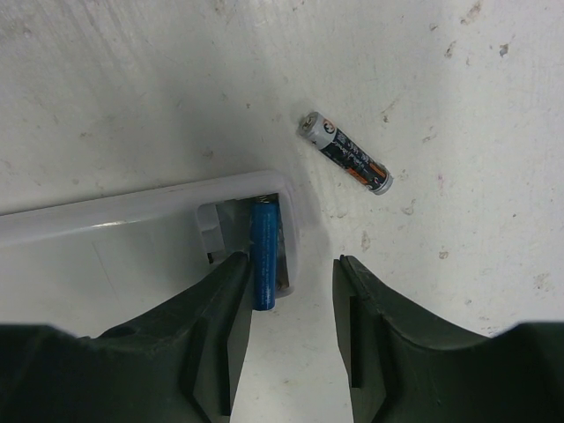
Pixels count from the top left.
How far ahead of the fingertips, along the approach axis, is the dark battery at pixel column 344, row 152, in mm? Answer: 21 millimetres
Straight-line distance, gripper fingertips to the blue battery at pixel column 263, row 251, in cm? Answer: 1.8 centimetres
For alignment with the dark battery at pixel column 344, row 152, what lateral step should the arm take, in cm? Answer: right by 1.8 centimetres
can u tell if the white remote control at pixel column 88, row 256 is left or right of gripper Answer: left
